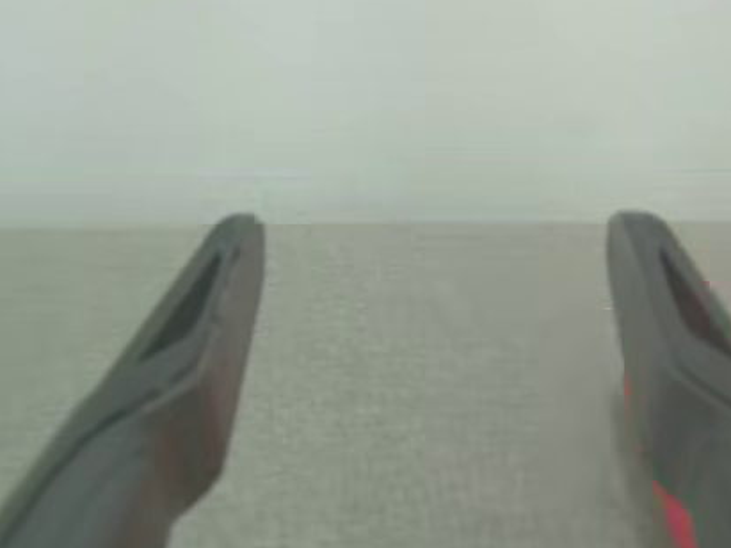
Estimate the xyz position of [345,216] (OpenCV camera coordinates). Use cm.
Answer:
(-1.3, -3.8, 57.2)

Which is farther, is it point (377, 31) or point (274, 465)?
point (377, 31)

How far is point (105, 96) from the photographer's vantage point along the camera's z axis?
50.7 cm

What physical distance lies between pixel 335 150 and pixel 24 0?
199 mm

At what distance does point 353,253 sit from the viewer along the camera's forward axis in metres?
0.372

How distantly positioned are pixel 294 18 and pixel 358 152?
97 mm

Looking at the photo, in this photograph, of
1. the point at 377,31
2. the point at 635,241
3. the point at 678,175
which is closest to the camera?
the point at 635,241

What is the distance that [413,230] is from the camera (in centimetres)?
39.5

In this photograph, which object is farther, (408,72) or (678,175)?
(678,175)

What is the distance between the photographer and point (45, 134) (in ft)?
1.691

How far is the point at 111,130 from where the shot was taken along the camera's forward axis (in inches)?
20.46

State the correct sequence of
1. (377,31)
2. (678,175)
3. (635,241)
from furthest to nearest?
(678,175) > (377,31) > (635,241)

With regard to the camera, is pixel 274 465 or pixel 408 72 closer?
pixel 274 465

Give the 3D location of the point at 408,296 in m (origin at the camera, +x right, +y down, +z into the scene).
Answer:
(0.017, 0.009, 0.345)

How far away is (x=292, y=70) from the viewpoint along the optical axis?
0.513m

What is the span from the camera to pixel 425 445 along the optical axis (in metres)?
0.276

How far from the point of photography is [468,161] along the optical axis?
0.563 m

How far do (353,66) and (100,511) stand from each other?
0.468 meters

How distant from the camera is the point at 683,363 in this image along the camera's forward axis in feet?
0.269

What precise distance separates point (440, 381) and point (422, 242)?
9.9 cm

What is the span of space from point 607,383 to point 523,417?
0.123 ft

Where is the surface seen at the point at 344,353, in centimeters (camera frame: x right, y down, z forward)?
(-0.7, 2.7, 31.1)

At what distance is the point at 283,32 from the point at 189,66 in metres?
0.059
